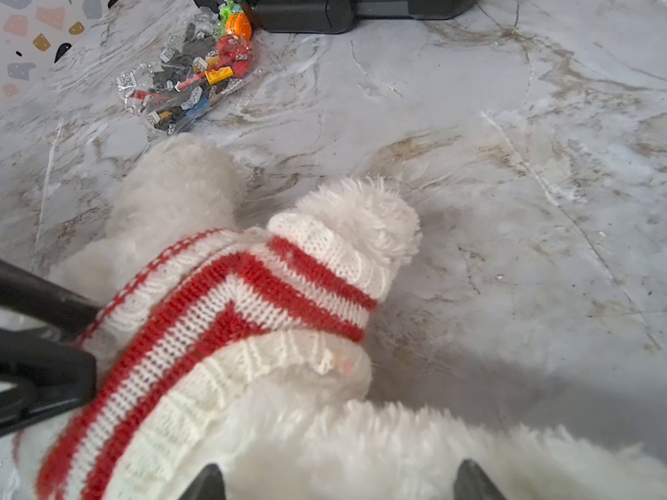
**If you pull the teddy bear toward the centre of the photo, on which side of it are you, left or right?**
Right.

**If this photo were flipped horizontally, which side would the teddy bear be on, right or left?**
Right.

